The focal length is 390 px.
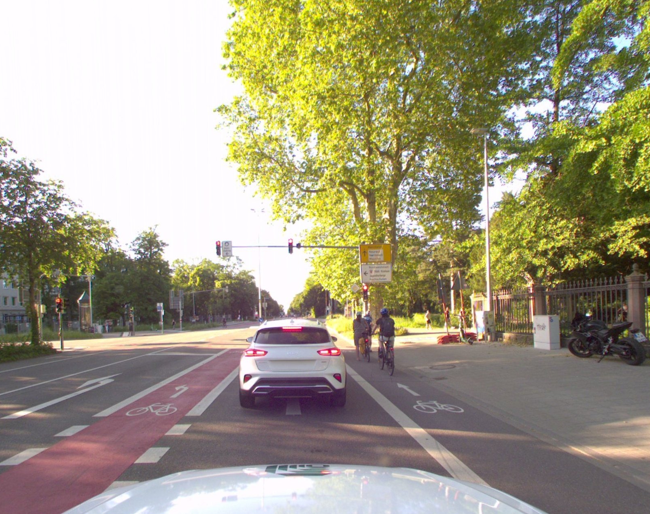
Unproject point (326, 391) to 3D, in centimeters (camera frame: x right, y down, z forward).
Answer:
(2, 208, 599)

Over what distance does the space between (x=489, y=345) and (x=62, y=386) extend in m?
13.6

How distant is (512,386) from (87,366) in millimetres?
12435

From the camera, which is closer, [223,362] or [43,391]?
[43,391]

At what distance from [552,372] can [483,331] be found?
25.4 feet

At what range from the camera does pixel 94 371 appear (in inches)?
427

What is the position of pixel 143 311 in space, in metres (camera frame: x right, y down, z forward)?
(-28.63, 8.30, 59.12)

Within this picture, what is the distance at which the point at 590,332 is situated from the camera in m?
9.87

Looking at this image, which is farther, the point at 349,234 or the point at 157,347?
the point at 349,234

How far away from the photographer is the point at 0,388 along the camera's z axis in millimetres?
8128

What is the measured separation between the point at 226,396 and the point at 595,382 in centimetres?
700

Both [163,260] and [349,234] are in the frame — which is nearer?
[349,234]

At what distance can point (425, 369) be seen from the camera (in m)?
10.7

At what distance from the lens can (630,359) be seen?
9089 mm

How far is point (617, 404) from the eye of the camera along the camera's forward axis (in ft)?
20.1

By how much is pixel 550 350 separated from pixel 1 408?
44.9 ft

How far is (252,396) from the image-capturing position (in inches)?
237

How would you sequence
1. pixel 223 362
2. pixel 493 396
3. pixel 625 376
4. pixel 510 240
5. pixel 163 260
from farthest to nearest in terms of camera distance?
1. pixel 163 260
2. pixel 510 240
3. pixel 223 362
4. pixel 625 376
5. pixel 493 396

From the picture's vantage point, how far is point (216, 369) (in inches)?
432

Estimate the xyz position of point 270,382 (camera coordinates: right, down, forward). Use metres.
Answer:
(-0.89, 1.98, 6.08)

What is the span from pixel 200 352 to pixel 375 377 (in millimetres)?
9507

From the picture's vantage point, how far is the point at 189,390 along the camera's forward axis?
7.77m

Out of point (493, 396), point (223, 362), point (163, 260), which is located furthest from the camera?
point (163, 260)
